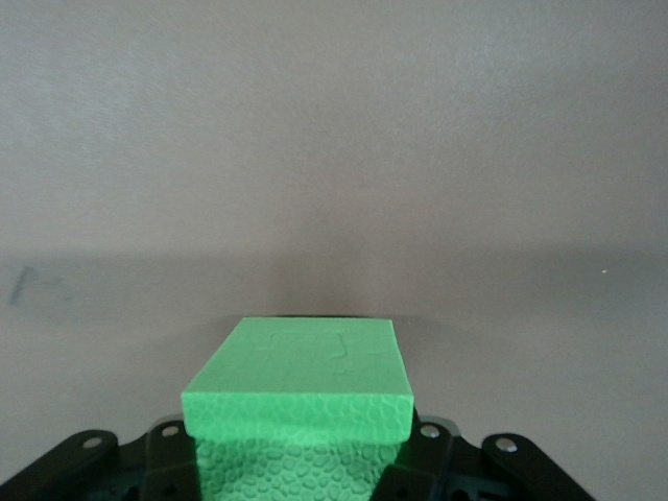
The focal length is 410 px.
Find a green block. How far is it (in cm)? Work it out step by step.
Pixel: (297, 401)
Opposite edges: (191, 382), (408, 382)
Apparent span = 408 - 191 = 217 px
Physical span: about 5.8 cm
Depth = focal length * physical span / apparent span = 410 * 5.8 / 217 = 11.0 cm
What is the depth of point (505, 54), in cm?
16.2
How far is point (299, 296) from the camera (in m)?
0.178
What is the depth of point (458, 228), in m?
0.174
